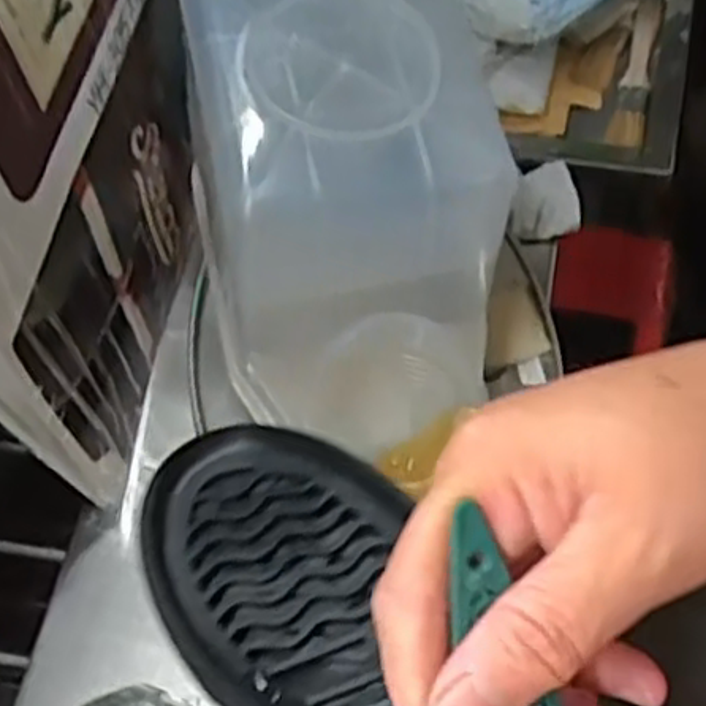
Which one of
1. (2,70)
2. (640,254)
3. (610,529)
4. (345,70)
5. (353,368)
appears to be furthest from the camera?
(640,254)

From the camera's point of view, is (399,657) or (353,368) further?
(353,368)

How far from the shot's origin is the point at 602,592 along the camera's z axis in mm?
204

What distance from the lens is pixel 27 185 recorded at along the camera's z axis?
448 mm

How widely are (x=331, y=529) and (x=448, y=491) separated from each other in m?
0.144

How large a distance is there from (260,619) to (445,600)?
133mm

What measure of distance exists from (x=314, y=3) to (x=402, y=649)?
0.360m

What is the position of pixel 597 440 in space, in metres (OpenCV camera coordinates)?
(0.052, 0.019, 0.216)

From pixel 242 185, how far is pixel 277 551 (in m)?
0.169

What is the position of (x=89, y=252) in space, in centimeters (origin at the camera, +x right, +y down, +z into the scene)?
(-13.3, -4.9, 53.7)

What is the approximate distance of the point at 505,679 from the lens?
0.206 metres

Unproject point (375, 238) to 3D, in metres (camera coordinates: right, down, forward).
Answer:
(0.011, -0.051, 0.477)

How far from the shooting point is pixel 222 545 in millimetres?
363

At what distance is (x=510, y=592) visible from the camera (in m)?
0.213

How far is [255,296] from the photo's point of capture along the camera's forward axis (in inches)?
19.30

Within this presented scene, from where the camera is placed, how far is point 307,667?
31.9cm

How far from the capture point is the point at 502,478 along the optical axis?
21.8 cm

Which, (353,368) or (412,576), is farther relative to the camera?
(353,368)

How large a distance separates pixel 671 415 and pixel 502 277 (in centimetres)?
41.0

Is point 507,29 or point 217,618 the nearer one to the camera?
point 217,618

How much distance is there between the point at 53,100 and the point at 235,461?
19.4 cm

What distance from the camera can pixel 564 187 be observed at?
64.8 centimetres

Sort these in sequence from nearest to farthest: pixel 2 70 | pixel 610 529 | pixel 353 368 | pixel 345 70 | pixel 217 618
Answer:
pixel 610 529 → pixel 217 618 → pixel 2 70 → pixel 345 70 → pixel 353 368
